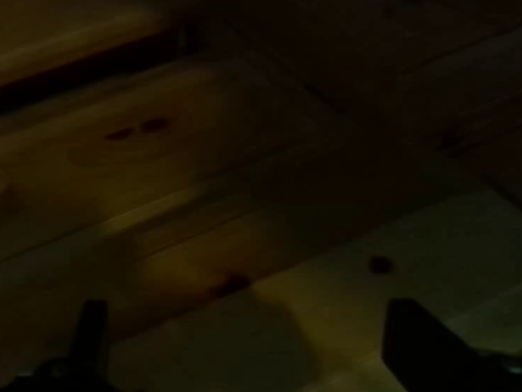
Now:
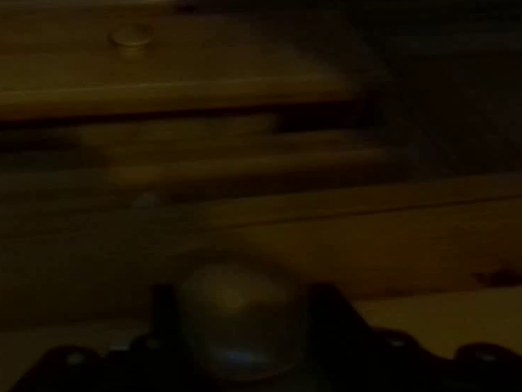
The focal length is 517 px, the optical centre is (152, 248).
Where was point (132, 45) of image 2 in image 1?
out of view
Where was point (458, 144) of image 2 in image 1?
[281, 42]
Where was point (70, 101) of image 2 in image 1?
out of view
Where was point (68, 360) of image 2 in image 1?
on the gripper
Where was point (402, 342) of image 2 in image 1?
on the gripper
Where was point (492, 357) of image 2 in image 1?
on the gripper
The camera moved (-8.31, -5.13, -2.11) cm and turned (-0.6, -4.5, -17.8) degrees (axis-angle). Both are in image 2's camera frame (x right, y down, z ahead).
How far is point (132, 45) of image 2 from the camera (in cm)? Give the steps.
In image 1: out of view, so can't triangulate
Estimated depth ≈ 55.4 cm
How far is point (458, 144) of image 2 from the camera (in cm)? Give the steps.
In image 1: (281, 42)
Lens distortion: small
Without the rotation = (281, 42) rotated by (0.6, 4.5, 17.8) degrees = (385, 87)
Parallax in x = 385 - 458 = -73 px
Pixels from centre = 385 - 152 = 233 px
Depth = (focal length * move right - pixels from centre * move ahead) / parallax = (517 * (-8.31) - 233 * (-2.11)) / (-73) = (-4296.27 - (-491.63)) / (-73) = -3804.64 / (-73) = 52.1 cm
